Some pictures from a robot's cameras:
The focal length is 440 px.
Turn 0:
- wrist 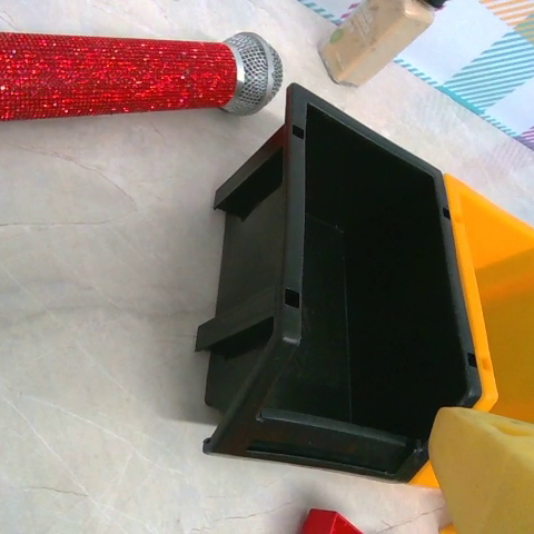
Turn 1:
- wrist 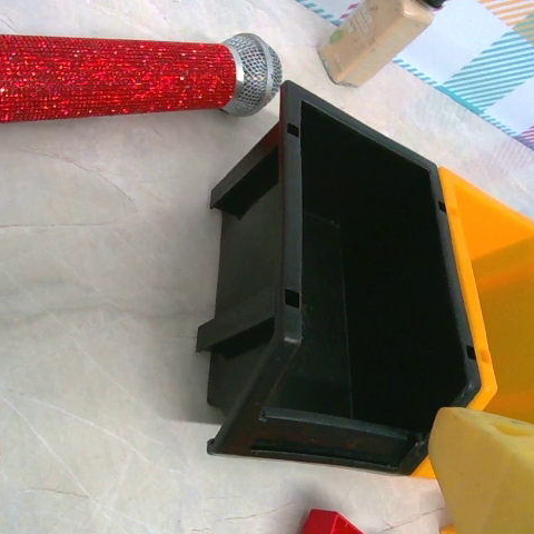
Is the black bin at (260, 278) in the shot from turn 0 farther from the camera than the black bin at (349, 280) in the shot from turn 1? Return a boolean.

false

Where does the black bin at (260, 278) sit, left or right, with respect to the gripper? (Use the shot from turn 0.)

right

